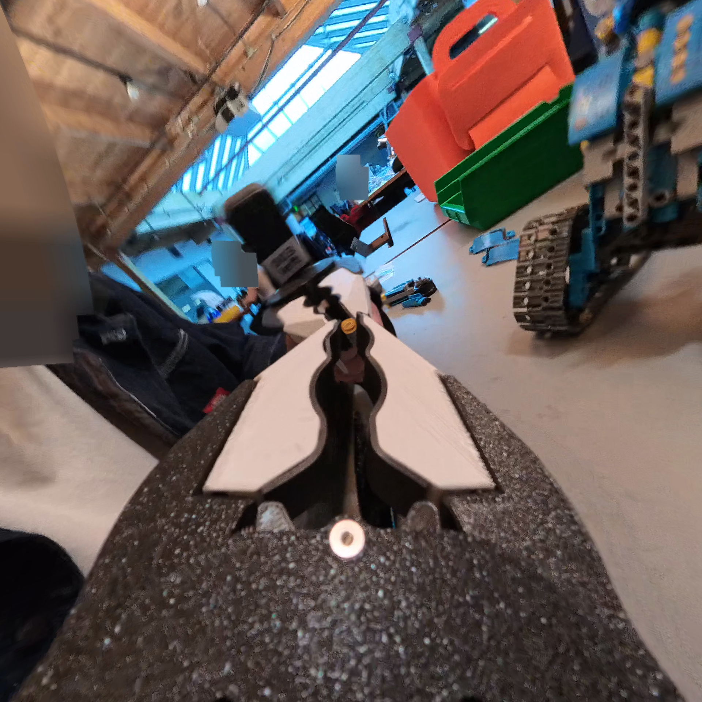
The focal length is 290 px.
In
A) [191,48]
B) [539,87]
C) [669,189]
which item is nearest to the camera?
[669,189]

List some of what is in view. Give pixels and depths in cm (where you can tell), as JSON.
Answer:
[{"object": "yellow bush", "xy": [348, 325], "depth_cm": 14.2}, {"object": "orange case", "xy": [475, 95], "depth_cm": 59.8}, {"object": "tracked blue-and-grey robot model", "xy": [569, 265]}, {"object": "green bin", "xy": [509, 190], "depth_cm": 49.2}]

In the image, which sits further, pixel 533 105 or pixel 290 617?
pixel 533 105

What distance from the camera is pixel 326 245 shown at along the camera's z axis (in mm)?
3607

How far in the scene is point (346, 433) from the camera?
1.010ft

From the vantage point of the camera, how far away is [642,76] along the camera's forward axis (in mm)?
158

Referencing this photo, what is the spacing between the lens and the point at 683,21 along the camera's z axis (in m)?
0.141

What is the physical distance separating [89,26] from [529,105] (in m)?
4.264

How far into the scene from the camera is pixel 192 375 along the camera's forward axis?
38.4 cm

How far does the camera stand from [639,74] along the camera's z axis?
0.159 meters

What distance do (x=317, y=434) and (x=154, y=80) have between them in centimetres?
546.8

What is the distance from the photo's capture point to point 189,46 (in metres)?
3.513

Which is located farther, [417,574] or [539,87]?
[539,87]

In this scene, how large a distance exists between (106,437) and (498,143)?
831 millimetres

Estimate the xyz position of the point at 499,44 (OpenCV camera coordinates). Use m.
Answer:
(0.288, -0.593, 0.570)

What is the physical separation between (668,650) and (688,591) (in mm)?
22

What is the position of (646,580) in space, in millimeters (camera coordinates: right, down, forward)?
(117, 91, 117)

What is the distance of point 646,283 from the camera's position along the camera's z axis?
8.97 inches
